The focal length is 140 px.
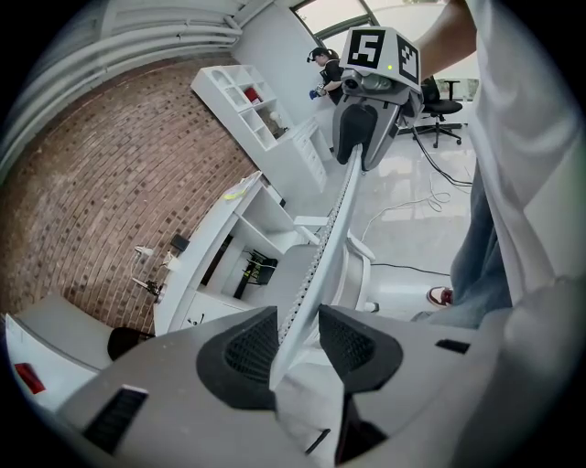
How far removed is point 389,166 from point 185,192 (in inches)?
82.94

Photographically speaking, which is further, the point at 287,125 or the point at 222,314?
the point at 287,125

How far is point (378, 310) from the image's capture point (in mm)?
698

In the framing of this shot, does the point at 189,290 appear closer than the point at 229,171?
Yes

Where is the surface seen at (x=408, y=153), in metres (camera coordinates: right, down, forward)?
(1.388, -1.018, 1.248)

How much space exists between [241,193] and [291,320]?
84.0 cm

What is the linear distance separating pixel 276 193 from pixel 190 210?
1.159 meters

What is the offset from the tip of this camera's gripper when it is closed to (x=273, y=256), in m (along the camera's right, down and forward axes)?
(-0.225, 0.150, 1.227)

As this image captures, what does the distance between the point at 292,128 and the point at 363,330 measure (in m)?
2.300

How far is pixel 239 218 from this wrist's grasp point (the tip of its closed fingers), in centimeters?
83.7

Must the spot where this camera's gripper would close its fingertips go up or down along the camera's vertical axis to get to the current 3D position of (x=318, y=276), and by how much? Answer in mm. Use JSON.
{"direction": "up", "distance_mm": 19}

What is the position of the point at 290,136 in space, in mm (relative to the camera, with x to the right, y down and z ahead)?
(-48, -1029, 1241)

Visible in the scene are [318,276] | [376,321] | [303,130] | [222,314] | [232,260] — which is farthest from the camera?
[303,130]

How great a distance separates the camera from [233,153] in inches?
53.56

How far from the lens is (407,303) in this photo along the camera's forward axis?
63.0 cm

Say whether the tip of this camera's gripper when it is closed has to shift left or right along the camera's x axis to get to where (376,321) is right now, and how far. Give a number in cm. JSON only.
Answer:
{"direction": "right", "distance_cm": 4.1}

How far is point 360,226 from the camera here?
3.624 feet

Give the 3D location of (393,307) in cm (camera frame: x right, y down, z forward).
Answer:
(58.6, 43.1, 66.9)

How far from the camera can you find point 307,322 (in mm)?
100

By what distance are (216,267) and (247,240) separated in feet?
1.192

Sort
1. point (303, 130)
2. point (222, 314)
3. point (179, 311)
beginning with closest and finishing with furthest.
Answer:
point (179, 311)
point (222, 314)
point (303, 130)

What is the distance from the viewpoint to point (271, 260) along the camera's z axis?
1.388 m

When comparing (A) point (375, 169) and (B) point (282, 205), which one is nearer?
(A) point (375, 169)

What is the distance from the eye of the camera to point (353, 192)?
153 mm

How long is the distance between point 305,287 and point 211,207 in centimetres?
139.5

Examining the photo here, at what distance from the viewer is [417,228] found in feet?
2.668

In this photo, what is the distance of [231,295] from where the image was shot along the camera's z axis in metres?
1.240
